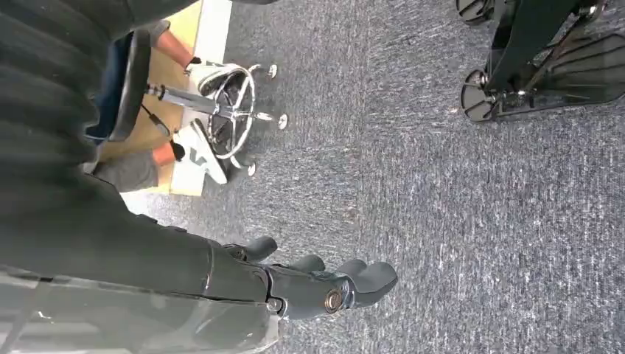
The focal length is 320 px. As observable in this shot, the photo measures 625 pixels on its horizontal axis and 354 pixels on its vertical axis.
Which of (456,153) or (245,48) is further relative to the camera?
(245,48)

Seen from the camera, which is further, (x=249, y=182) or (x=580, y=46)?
(x=249, y=182)

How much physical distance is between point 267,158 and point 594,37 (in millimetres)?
806

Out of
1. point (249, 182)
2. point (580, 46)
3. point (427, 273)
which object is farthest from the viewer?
point (249, 182)

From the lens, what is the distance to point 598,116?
44.7cm

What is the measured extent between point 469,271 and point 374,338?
0.258 m

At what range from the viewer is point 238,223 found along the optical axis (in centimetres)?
111.5

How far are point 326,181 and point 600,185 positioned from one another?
0.529 meters

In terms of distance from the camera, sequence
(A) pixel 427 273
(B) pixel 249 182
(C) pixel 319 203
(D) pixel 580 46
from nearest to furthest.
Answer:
(D) pixel 580 46
(A) pixel 427 273
(C) pixel 319 203
(B) pixel 249 182

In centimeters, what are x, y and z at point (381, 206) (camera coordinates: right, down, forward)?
(14.9, 6.0, 69.5)

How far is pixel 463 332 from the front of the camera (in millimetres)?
542

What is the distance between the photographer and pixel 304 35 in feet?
3.144

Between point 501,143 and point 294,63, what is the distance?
65.3 cm

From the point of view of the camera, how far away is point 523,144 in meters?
0.510

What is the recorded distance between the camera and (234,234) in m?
1.133

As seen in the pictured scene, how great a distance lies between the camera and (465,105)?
57.7 centimetres

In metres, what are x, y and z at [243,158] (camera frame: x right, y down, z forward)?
(-0.245, -0.075, 1.133)

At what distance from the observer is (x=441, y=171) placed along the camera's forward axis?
1.986ft

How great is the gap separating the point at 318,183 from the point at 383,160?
0.671ft

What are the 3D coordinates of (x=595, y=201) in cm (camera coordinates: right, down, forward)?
(39.3, 3.1, 43.8)

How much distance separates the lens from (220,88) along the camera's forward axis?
3.944 ft

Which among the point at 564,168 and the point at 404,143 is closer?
the point at 564,168

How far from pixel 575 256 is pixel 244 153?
3.092 ft
